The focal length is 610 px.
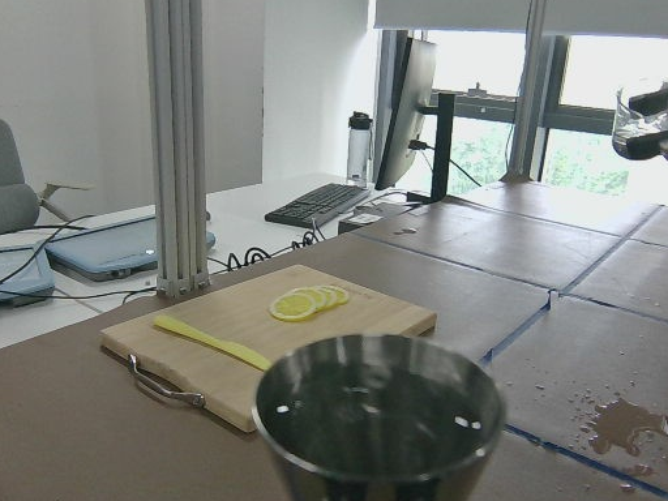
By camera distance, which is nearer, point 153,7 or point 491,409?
point 491,409

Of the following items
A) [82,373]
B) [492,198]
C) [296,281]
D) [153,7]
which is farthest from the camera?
[492,198]

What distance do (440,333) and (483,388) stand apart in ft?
1.812

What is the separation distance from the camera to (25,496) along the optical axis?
0.443 m

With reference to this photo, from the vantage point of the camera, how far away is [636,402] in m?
0.628

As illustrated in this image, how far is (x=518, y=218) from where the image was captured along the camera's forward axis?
51.94 inches

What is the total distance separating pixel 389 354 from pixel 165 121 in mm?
568

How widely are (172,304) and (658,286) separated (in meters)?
0.747

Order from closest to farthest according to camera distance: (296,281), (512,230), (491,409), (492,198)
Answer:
(491,409) < (296,281) < (512,230) < (492,198)

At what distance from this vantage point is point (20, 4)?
7.866ft

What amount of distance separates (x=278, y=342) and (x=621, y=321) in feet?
1.571

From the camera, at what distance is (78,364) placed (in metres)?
0.624

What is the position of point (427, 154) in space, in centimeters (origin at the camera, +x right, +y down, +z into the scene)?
(23.9, -24.5, 156.5)

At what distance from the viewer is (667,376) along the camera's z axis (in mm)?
685

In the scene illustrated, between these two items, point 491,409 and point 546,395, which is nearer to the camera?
point 491,409

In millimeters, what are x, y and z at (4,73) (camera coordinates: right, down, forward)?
(-1311, -704, 2414)

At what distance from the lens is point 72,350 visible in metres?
0.652

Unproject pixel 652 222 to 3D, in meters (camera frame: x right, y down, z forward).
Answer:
(0.707, -0.062, 1.355)

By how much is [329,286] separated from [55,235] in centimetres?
70.0

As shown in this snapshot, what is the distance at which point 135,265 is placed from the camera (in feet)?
3.683

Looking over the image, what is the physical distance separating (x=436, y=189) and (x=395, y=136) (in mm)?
273

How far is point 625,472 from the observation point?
51.8 cm

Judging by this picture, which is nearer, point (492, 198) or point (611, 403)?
point (611, 403)
